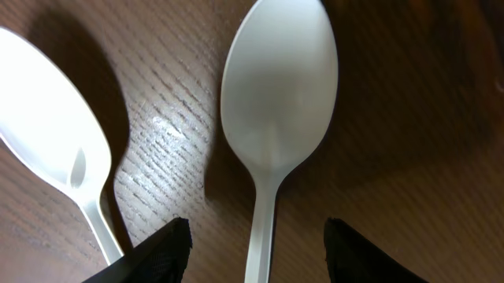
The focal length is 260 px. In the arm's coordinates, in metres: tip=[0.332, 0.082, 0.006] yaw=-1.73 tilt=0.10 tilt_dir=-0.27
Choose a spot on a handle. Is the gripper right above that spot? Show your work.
Handle: pixel (261, 234)
Going straight down, the gripper lands at: (251, 204)
Gap right in the picture ≈ 0.005 m
Gap up in the picture ≈ -0.015 m
Picture right, in the arm's axes = (cos(yaw), sin(yaw)) = (cos(-1.73), sin(-1.73)) = (-0.159, -0.987)
Picture up, in the arm's axes = (-sin(yaw), cos(yaw)) = (0.987, -0.159)
Move = gap right · picture right + gap up · picture up = 0.005 · (-0.159, -0.987) + (-0.015) · (0.987, -0.159) = (-0.016, -0.003) m
Target = tip + move = (0.332, 0.082) + (-0.016, -0.003) = (0.316, 0.079) m
Length of the move = √((-0.016)² + (-0.003)²) = 0.016 m
Lined up (within 0.02 m)? 0.016 < 0.02, so yes
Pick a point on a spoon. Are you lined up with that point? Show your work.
Spoon: pixel (280, 69)
Going straight down, the gripper lands at: (251, 204)
Gap right in the picture ≈ 0.009 m
Gap up in the picture ≈ 0.058 m
Picture right, in the arm's axes = (cos(yaw), sin(yaw)) = (cos(-1.73), sin(-1.73)) = (-0.159, -0.987)
Picture up, in the arm's axes = (-sin(yaw), cos(yaw)) = (0.987, -0.159)
Move = gap right · picture right + gap up · picture up = 0.009 · (-0.159, -0.987) + 0.058 · (0.987, -0.159) = (0.056, -0.018) m
Target = tip + move = (0.332, 0.082) + (0.056, -0.018) = (0.388, 0.064) m
Length of the move = √(0.056² + (-0.018)²) = 0.059 m
Lined up (within 0.02 m)? 0.059 ≥ 0.02, so no
